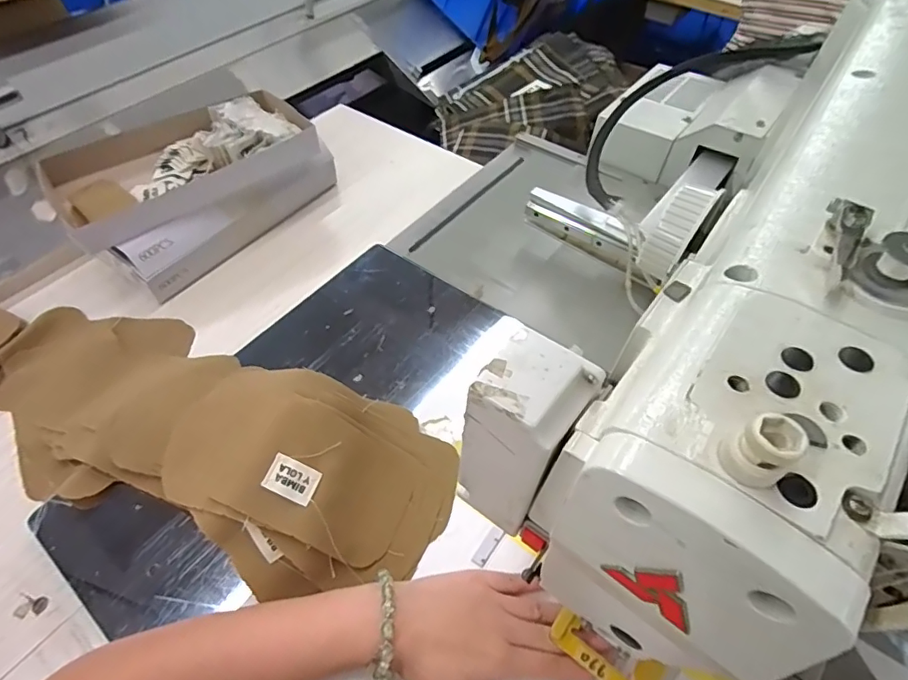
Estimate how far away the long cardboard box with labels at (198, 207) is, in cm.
68.2
